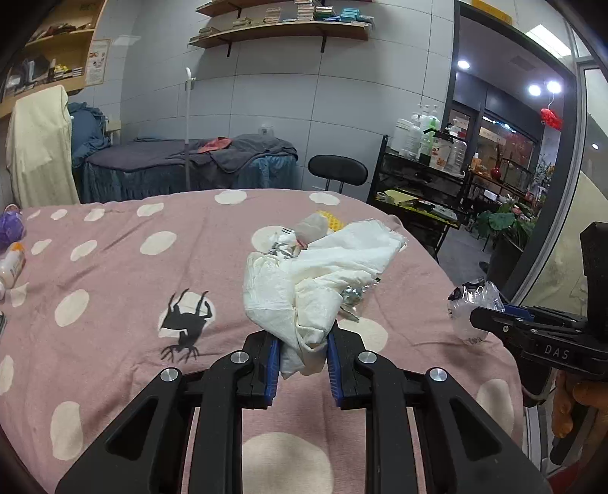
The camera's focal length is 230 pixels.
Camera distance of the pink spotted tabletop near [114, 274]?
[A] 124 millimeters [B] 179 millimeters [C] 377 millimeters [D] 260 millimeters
[D] 260 millimeters
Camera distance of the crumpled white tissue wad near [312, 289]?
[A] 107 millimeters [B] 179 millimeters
[A] 107 millimeters
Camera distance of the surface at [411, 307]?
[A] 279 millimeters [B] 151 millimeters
[A] 279 millimeters
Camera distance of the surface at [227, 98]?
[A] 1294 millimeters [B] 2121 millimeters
[A] 1294 millimeters
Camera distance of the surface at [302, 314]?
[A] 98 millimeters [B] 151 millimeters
[A] 98 millimeters
